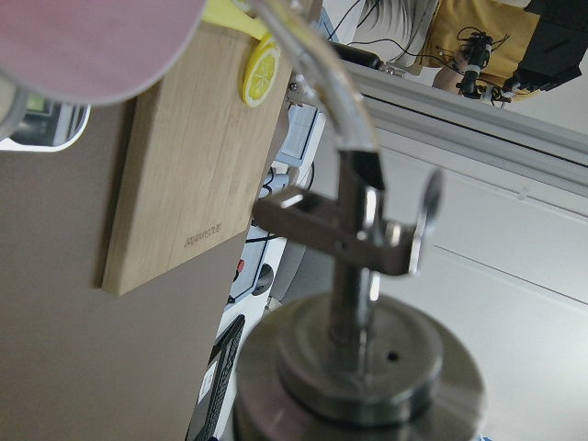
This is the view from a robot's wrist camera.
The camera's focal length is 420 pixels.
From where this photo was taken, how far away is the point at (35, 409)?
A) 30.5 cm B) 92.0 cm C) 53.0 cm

A

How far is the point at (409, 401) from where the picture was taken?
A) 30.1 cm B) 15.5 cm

B

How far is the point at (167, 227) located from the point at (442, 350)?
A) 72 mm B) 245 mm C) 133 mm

B

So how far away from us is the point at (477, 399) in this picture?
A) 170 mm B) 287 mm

A

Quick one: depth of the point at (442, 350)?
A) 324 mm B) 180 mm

B

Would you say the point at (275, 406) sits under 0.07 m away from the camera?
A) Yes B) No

B

